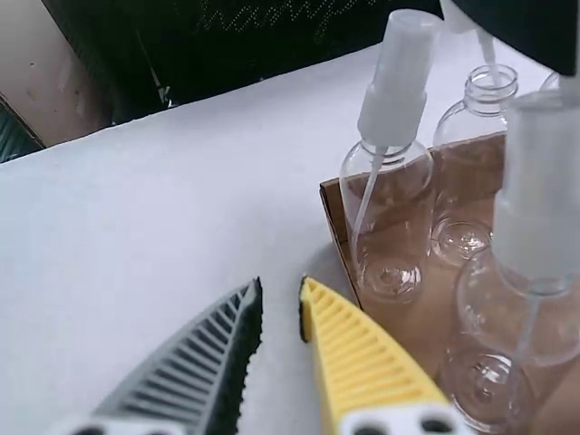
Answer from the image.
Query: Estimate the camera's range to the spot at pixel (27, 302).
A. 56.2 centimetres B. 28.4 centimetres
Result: B
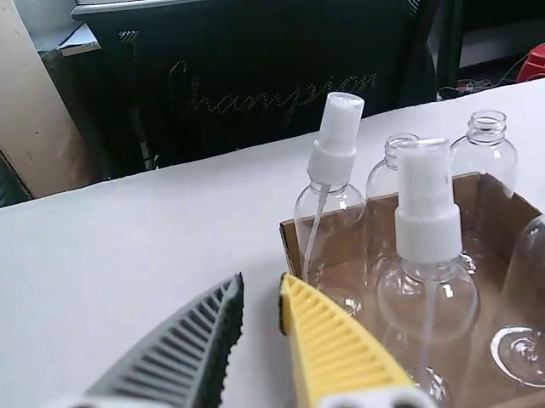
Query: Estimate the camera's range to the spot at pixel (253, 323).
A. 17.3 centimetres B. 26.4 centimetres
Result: B
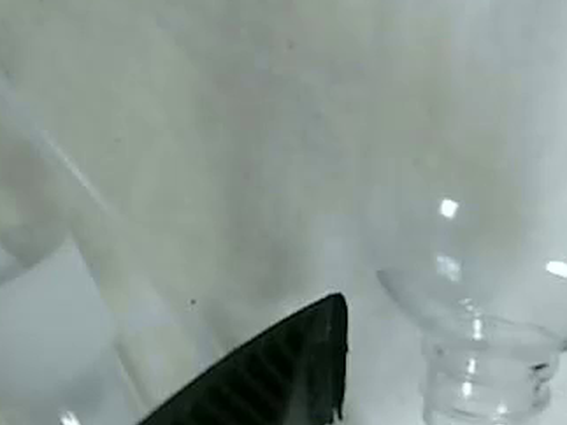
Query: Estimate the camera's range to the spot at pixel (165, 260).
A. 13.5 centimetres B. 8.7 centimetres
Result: A
